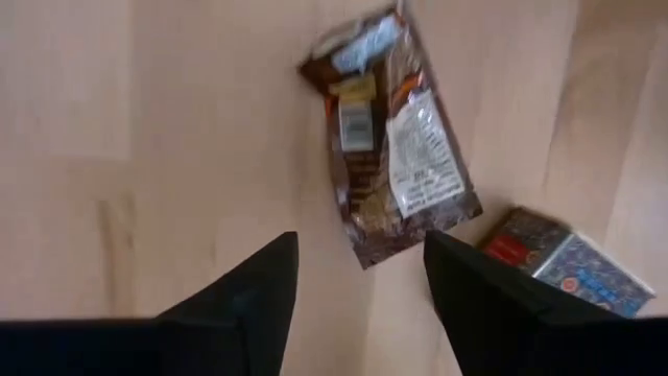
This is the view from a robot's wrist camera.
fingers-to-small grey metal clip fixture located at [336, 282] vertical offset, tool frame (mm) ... No small grey metal clip fixture in view
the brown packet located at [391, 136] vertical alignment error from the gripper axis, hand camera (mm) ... 19 up
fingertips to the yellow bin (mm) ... Not visible
